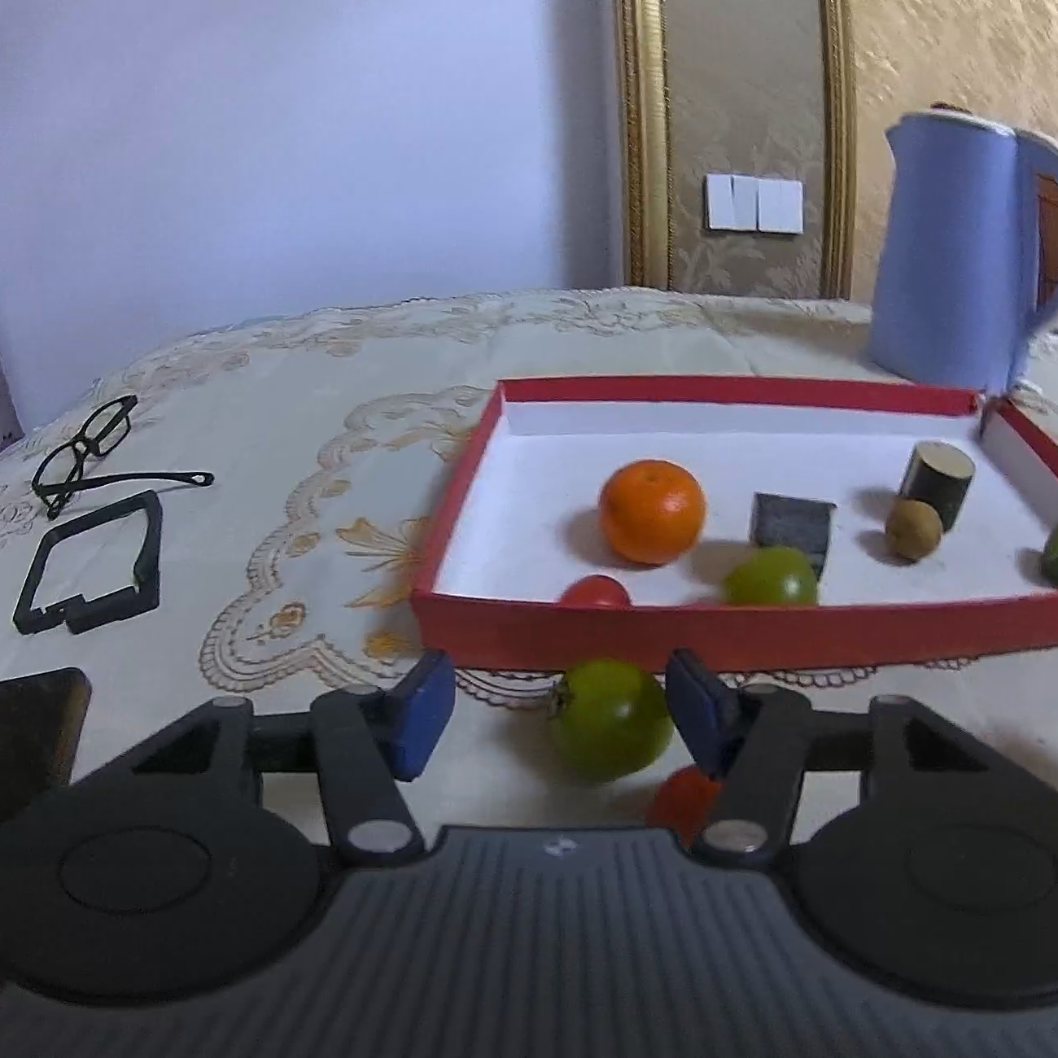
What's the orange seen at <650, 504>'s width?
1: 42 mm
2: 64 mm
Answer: 1: 42 mm
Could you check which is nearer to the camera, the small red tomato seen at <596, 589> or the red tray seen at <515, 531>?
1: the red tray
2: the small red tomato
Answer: 2: the small red tomato
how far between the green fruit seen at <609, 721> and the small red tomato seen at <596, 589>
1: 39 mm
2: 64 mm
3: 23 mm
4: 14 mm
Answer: 2: 64 mm
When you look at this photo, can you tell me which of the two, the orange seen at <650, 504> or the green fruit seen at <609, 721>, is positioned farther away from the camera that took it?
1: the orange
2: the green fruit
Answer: 1: the orange
